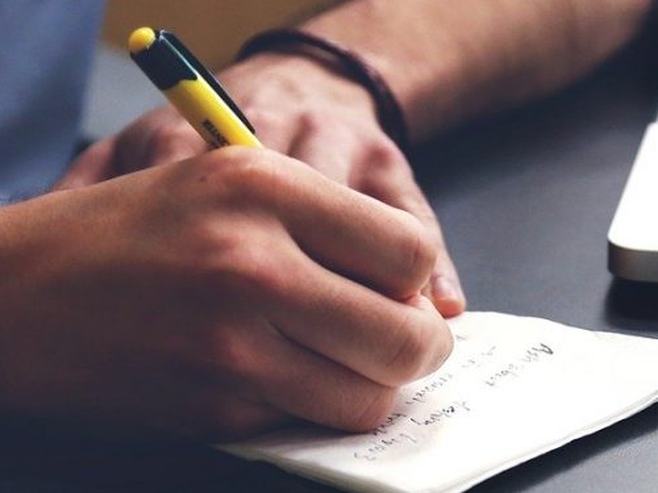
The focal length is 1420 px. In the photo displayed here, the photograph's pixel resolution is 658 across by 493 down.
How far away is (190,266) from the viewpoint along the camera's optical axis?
0.42m

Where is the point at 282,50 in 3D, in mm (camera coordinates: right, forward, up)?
(-24, 718, 99)

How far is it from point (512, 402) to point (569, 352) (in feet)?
0.14

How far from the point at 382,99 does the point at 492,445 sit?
297 millimetres

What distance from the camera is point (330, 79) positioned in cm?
69

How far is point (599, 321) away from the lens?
52 centimetres

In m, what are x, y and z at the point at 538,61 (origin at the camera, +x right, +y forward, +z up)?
(0.11, 0.77, 0.10)

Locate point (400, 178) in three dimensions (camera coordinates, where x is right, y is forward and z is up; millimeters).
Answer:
(31, 613, 30)

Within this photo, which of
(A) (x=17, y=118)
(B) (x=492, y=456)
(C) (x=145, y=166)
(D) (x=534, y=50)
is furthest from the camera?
(A) (x=17, y=118)

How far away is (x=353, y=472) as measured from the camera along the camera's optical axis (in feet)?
1.35

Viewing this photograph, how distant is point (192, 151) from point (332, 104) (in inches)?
3.1

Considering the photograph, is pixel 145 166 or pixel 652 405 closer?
pixel 652 405

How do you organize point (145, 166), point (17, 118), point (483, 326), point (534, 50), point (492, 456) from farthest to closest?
point (17, 118)
point (534, 50)
point (145, 166)
point (483, 326)
point (492, 456)

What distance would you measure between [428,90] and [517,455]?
325mm

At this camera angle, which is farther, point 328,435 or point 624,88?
point 624,88

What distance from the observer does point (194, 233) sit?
0.42 meters

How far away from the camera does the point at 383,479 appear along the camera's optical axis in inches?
16.0

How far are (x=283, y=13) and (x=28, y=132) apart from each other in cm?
111

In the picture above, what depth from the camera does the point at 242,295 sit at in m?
0.42

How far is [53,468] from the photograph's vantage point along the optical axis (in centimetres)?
43

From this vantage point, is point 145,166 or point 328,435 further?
point 145,166

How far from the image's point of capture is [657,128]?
2.09ft

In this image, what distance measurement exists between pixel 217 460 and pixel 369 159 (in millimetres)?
225
